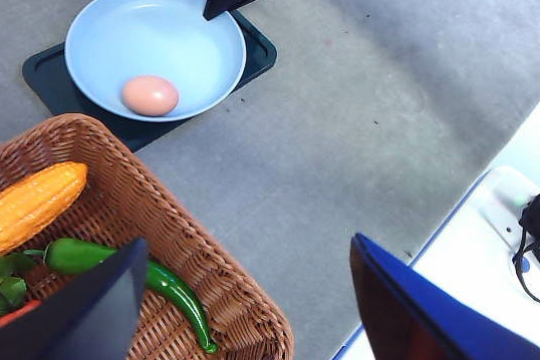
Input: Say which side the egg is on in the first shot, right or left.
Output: left
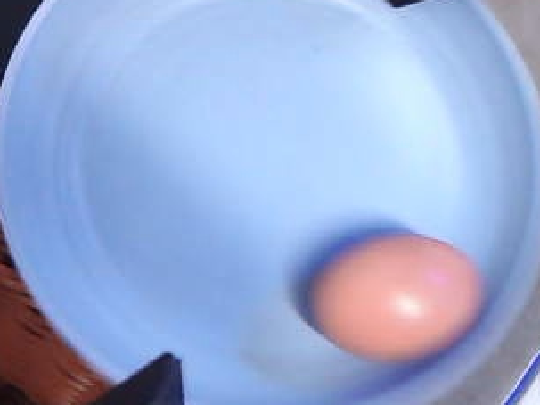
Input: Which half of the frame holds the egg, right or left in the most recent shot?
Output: right
